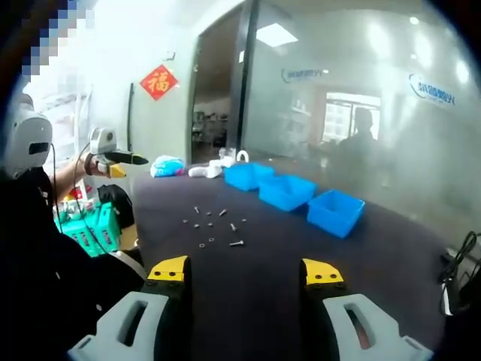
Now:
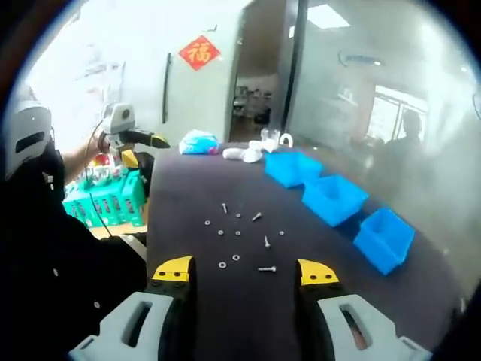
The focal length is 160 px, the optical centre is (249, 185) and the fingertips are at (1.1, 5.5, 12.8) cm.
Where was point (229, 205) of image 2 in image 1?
[200, 208]
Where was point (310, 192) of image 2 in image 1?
[264, 190]
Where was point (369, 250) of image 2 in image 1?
[323, 222]
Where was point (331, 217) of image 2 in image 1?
[285, 205]
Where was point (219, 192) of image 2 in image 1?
[191, 201]
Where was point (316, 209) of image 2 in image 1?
[271, 201]
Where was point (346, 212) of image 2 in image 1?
[300, 199]
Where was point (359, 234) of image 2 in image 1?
[310, 210]
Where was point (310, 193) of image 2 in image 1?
[265, 191]
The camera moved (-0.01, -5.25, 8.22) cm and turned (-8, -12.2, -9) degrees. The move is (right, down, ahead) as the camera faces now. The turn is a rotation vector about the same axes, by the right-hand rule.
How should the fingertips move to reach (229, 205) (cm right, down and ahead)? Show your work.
In image 1: (200, 208)
Lens distortion: small
Corrected for the turn = (200, 208) rotated by (8, 12.2, 9) degrees = (235, 180)
Disparity in y = 180 − 205 = -25 px
Pixels from centre = 180 − 185 = -5 px
Depth = (focal length × move down − pixels from centre × move ahead) ÷ disparity = (160 × (-5.25) − (-5) × 8.22) ÷ (-25) = (-840 − (-41.1)) ÷ (-25) = -798.9 ÷ (-25) = 32.0 cm
Right of the camera = (x − centre x) × depth ÷ focal length = (229 − 249) × 32.0 ÷ 160 = -4.0 cm
Down from the camera = (y − centre y) × depth ÷ focal length = (205 − 185) × 32.0 ÷ 160 = 4.0 cm
From the fingertips = (right, down, depth) − fingertips = (-4.0, 4.0, 32.0) − (1.1, 5.5, 12.8) = (-5.1, -1.5, 19.2) cm
Would closing now pinch that exact spot? no
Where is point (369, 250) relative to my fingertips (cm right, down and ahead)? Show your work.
In image 1: (323, 222)
Lens distortion: too large to triangulate
Estimated depth ≈ 22.2 cm
Right of the camera ≈ 22.9 cm
Down from the camera ≈ 12.4 cm
From the fingertips = (right, down, depth) − fingertips = (22.9, 12.4, 22.2) − (1.1, 5.5, 12.8) = (21.8, 6.9, 9.4) cm
Would closing now pinch that exact spot? no
